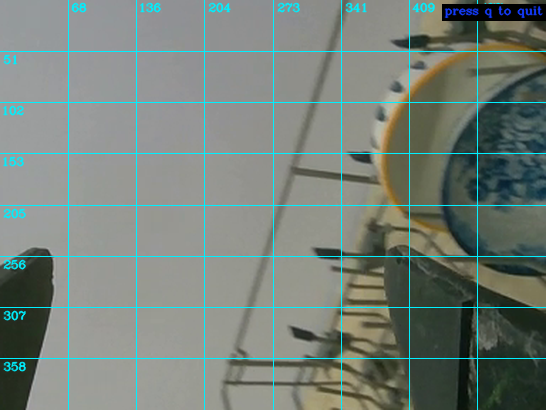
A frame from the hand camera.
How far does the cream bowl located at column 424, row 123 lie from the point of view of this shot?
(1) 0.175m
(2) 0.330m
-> (2)
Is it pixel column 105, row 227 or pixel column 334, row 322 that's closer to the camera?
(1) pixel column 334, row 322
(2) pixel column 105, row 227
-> (2)
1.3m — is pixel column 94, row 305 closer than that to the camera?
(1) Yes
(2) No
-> (1)
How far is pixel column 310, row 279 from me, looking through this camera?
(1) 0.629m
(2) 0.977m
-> (1)
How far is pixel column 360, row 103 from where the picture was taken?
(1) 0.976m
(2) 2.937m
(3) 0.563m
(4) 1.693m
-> (3)
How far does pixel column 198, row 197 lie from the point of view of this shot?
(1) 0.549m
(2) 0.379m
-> (1)
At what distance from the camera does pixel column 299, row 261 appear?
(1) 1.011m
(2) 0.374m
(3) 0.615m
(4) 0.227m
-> (3)
